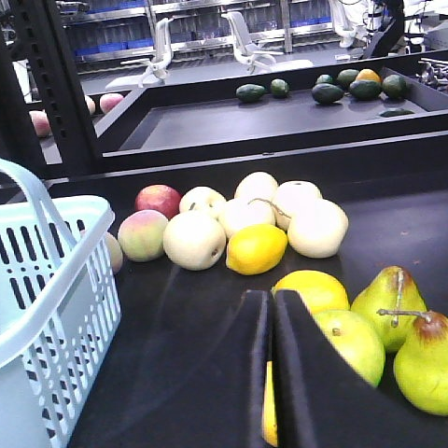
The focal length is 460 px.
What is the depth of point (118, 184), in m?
0.860
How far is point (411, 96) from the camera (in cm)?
133.4
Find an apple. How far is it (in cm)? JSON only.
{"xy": [193, 235], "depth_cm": 62.2}
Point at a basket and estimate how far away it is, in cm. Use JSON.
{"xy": [47, 308], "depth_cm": 35.6}
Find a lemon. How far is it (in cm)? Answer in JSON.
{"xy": [256, 247], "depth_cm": 60.0}
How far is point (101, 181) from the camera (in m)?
0.856
